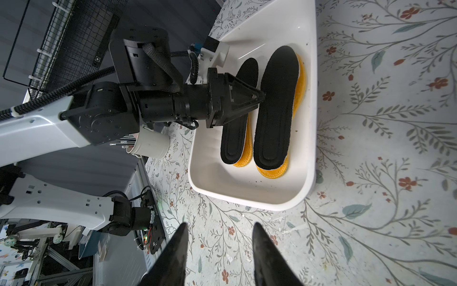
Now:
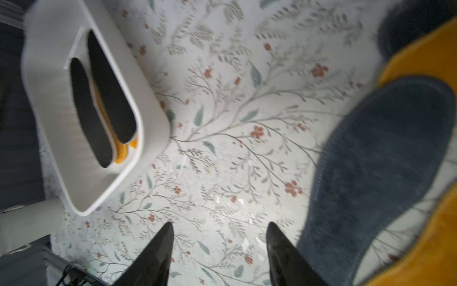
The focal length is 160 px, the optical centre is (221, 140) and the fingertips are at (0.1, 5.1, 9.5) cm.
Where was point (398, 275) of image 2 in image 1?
out of view
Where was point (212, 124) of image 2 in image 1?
[369, 233]
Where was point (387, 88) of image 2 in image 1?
out of view
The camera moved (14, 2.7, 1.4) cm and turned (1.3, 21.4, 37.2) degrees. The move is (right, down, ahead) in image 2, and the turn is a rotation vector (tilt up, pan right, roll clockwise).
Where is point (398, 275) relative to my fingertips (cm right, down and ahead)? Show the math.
In image 1: out of view, so can't triangulate
Depth: about 15.2 cm
Right of the camera: about 16.8 cm
Down from the camera: about 12.0 cm
From the fingertips = (right, down, depth) - fingertips = (16.8, 12.0, 15.2) - (0.1, 5.1, 9.5) = (16.7, 6.9, 5.7) cm
Between the fingers? no
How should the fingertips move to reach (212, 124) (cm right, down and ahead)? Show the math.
In image 1: (369, 233)
Lens distortion: small
Corrected for the turn = (369, 233) rotated by (-1.3, -21.4, -37.2) degrees = (305, 147)
Shift in x = 305 - 212 = 93 px
Pixels from centre = 305 - 221 = 84 px
Depth = (focal length * move right - pixels from centre * move ahead) / shift = (160 * 14 - 84 * 1.4) / 93 = (2240 - 117.6) / 93 = 2122.4 / 93 = 22.8 cm
Right of the camera: about -1.2 cm
Down from the camera: about -2.1 cm
From the fingertips = (right, down, depth) - fingertips = (-1.2, -2.1, 22.8) - (0.1, 5.1, 9.5) = (-1.3, -7.2, 13.3) cm
Between the fingers? no
